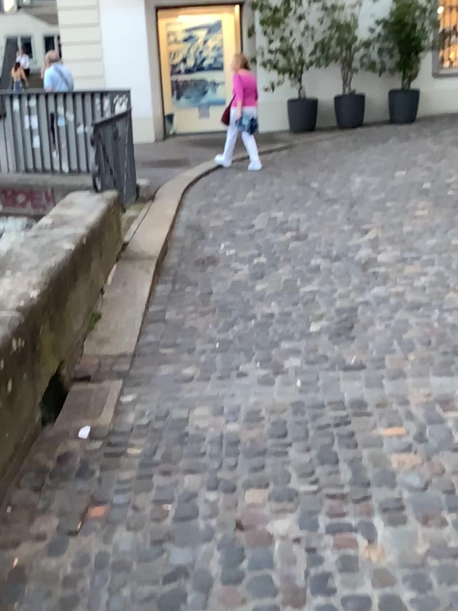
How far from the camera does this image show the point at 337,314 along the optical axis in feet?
16.4

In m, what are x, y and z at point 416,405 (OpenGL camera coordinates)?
(0.85, -0.45, -3.67)

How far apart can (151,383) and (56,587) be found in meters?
1.71

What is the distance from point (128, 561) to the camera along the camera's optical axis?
8.85ft

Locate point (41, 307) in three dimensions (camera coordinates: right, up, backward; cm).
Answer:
(-92, -1, -394)

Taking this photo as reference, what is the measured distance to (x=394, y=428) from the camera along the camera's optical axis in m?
3.47

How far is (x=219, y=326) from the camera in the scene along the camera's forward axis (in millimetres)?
4992

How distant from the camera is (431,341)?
445cm

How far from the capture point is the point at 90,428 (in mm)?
3739

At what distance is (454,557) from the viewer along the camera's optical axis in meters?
2.57

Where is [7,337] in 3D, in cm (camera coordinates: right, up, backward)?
(-91, -13, -327)

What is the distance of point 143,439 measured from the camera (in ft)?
11.7

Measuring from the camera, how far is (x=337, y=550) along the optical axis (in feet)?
8.73
